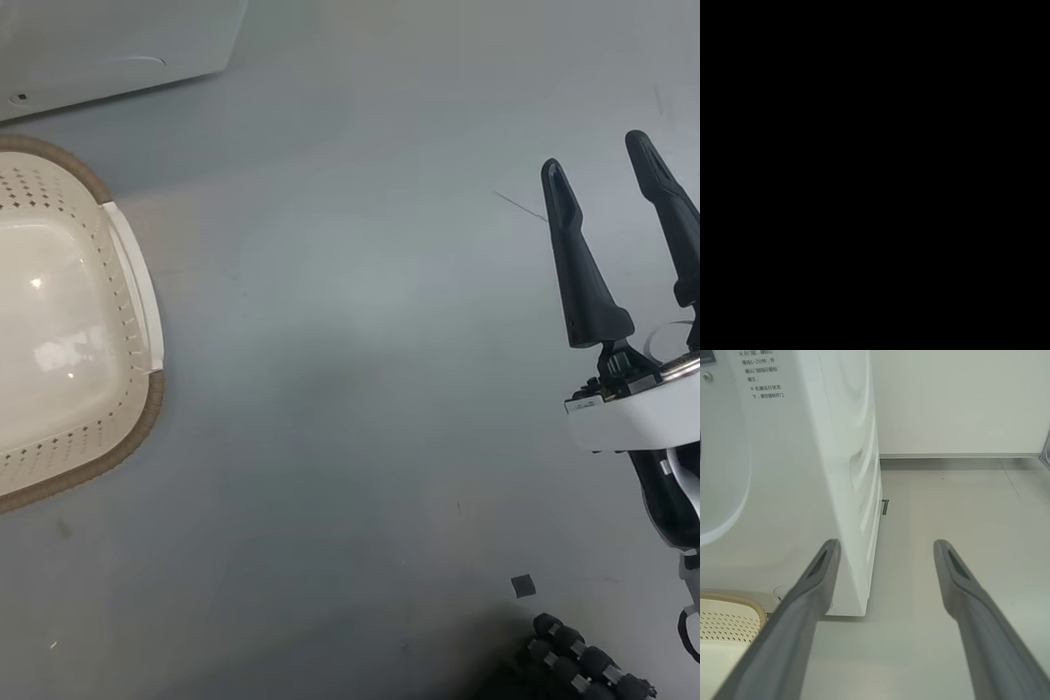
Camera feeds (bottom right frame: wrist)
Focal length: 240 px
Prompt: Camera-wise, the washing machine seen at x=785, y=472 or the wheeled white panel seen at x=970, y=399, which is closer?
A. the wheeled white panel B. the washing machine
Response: B

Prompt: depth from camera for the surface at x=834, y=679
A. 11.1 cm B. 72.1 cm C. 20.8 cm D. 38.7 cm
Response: D

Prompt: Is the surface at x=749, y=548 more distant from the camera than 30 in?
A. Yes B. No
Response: B

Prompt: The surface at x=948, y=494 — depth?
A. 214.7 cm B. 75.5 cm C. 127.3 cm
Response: B

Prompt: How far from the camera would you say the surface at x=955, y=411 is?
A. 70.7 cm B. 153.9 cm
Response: A

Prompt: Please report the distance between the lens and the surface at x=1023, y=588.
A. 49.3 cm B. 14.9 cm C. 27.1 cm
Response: A

